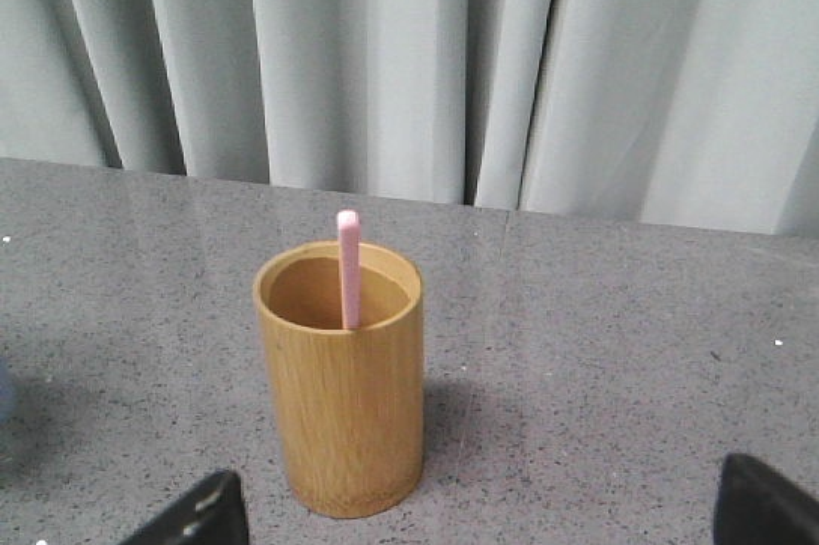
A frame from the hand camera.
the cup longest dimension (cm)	14.5
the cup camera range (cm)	34.4
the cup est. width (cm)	7.4
